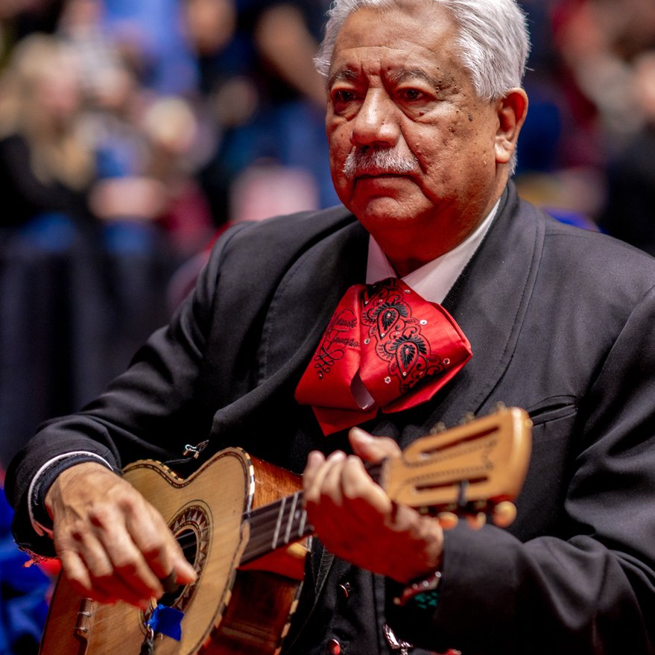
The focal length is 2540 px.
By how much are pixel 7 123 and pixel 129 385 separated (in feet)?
22.1

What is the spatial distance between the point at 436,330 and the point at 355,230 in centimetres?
76

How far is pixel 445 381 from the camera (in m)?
4.67

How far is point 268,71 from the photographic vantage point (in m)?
15.7

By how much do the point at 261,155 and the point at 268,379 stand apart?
9.81 meters

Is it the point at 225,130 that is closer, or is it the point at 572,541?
the point at 572,541

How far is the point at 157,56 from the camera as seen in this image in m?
15.6

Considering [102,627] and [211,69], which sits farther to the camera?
[211,69]

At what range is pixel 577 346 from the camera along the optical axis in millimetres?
4587

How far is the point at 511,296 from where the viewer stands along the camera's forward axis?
4.84 metres

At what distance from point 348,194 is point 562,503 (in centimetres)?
77

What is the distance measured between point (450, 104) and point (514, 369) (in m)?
0.51

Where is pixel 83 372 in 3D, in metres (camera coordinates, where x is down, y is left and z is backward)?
(0.19, 1.06, -11.06)

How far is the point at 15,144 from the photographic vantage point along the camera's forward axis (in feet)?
38.6

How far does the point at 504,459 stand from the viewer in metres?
3.63

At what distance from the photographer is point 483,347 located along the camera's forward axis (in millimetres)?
4734

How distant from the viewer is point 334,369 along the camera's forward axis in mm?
4829

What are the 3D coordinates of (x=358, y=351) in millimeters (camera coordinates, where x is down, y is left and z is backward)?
(45, -59, -4828)

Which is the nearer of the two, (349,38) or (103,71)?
(349,38)

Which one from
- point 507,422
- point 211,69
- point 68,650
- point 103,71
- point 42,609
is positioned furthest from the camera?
point 211,69

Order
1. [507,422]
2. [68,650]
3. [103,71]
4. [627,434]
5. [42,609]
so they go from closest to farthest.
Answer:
[507,422] → [627,434] → [68,650] → [42,609] → [103,71]

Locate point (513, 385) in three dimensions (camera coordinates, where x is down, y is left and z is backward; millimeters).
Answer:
(106, -341, -4644)

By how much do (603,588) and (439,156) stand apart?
1.01 meters
